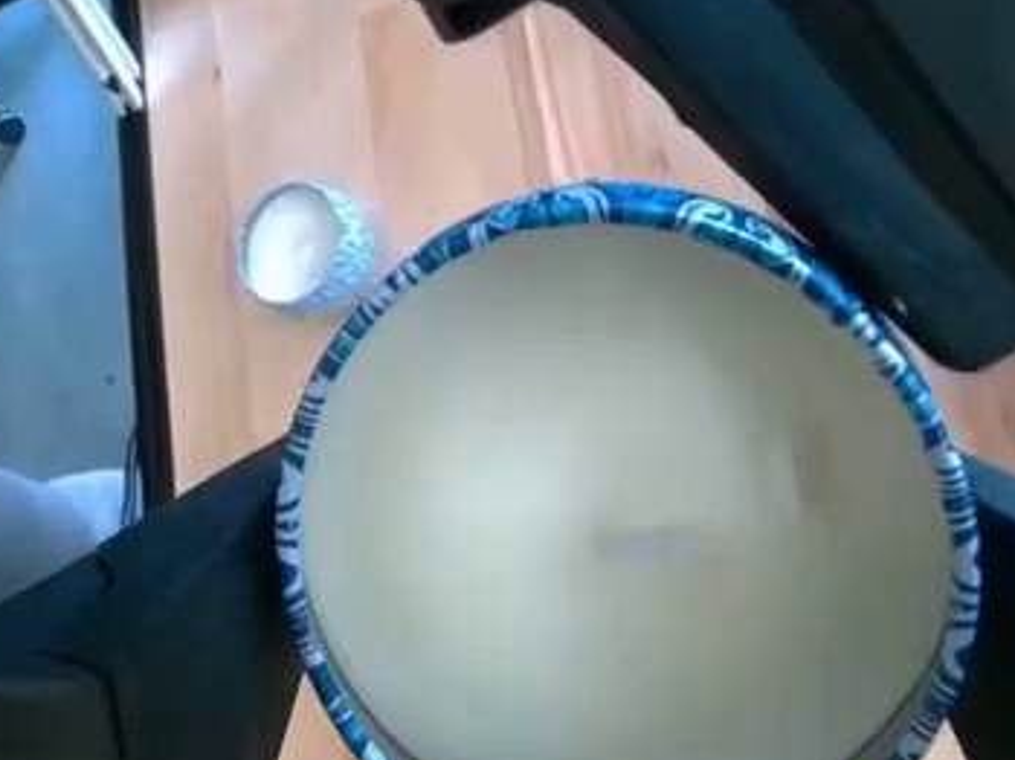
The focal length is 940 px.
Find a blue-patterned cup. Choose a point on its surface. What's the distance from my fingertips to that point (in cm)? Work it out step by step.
Where the fingertips would meet: at (622, 467), depth: about 10.9 cm
Blue-patterned cup: at (624, 517), depth: about 9.1 cm
Ahead = object depth - fingertip depth = 9.1 - 10.9 = -1.8 cm
Right of the fingertips: about -0.1 cm
Down from the fingertips: about 0.2 cm
Distance = sqrt(ahead^2 + right^2 + down^2) = sqrt((-1.8)^2 + (-0.1)^2 + 0.2^2) = 1.8 cm
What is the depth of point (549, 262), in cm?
8.6
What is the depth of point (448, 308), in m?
0.087
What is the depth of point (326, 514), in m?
0.087
